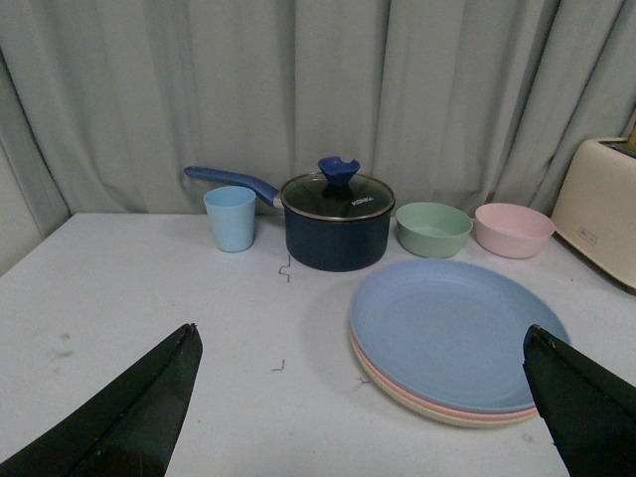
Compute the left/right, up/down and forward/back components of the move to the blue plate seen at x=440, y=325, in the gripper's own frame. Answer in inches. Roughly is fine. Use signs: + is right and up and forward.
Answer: [+5, -10, +11]
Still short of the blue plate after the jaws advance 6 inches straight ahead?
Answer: Yes.
